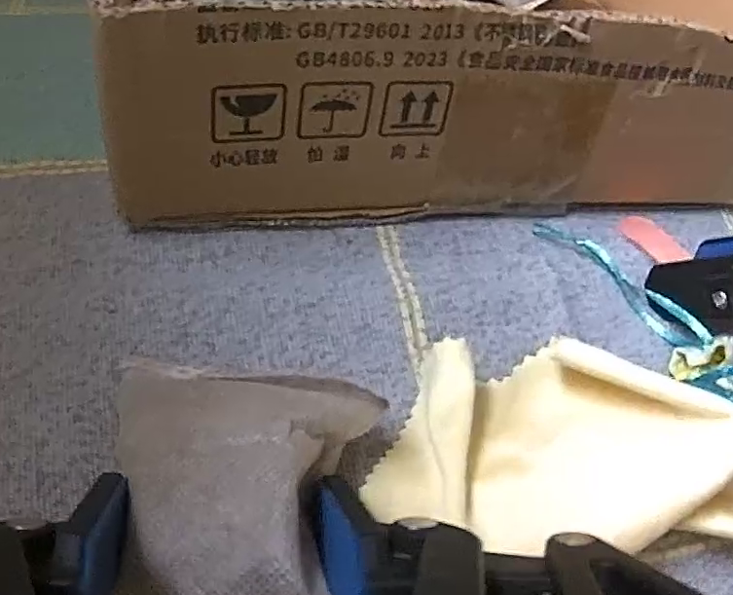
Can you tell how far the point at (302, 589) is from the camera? Close to 125 mm.
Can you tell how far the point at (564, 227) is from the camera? Close to 252 mm.
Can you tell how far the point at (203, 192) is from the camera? Close to 209 mm.
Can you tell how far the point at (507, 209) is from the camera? Close to 246 mm.
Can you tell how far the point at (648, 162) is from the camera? Close to 244 mm.
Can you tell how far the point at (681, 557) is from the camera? Close to 172 mm.
